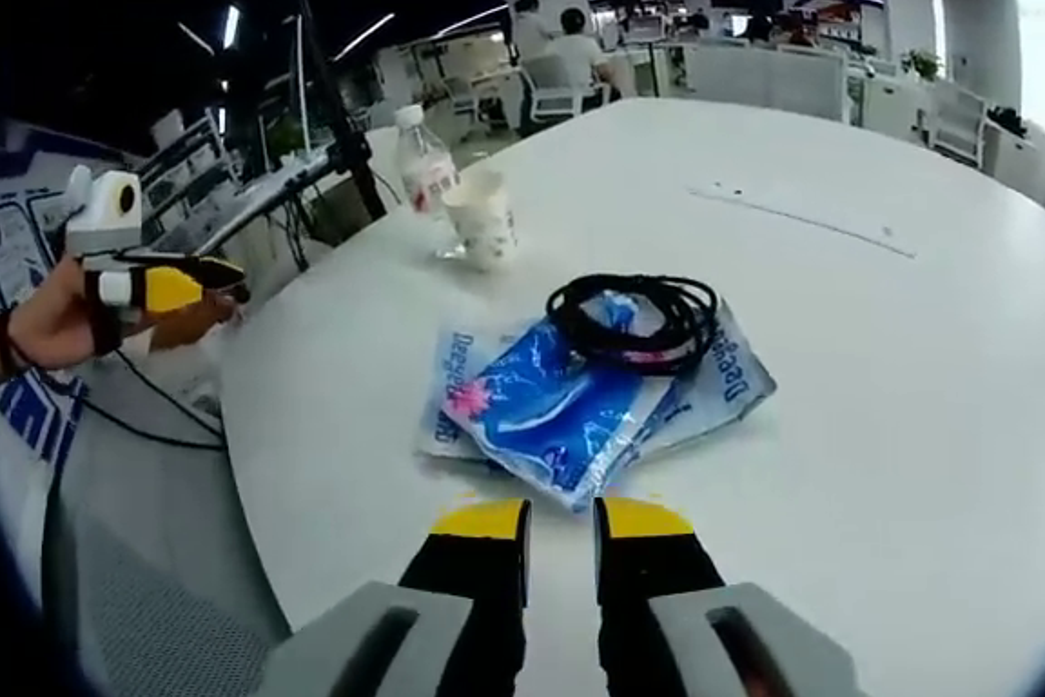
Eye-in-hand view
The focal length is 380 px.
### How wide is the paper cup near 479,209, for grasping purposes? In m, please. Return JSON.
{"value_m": 0.053}

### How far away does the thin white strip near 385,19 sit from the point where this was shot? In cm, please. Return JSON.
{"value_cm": 355.3}

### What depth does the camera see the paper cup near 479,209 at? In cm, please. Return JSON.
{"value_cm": 32.6}

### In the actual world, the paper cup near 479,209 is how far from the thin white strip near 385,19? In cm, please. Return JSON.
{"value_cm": 562.5}

